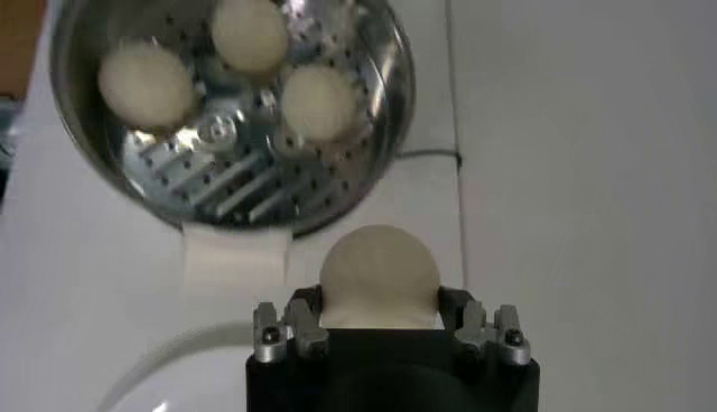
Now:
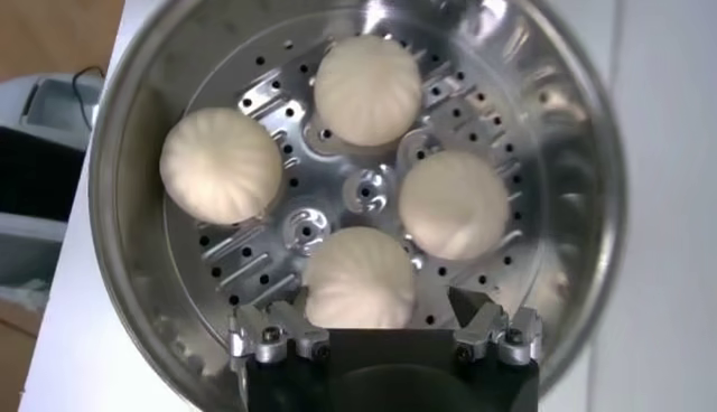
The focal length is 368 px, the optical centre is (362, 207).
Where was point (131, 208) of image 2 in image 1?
[81, 101]
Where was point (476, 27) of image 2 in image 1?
out of view
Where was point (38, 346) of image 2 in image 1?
out of view
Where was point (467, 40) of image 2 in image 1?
out of view
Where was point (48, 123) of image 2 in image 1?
out of view
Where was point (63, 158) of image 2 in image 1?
out of view
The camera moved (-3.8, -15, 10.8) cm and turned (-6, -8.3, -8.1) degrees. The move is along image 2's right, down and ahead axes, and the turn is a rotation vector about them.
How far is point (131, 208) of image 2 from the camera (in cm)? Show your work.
In image 1: (81, 101)
Lens distortion: small
Corrected for the turn = (81, 101) rotated by (6, 8.3, 8.1) degrees = (167, 36)
Parallax in y = 36 - 208 = -172 px
Pixels from centre = 36 - 207 = -171 px
Depth = (focal length × move down - pixels from centre × move ahead) / parallax = (368 × (-15) - (-171) × 10.8) / (-172) = (-5520 - (-1846.8)) / (-172) = -3673.2 / (-172) = 21.4 cm
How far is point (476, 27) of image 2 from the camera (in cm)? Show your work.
In image 1: out of view, so can't triangulate
Depth by eye ≈ 26.6 cm
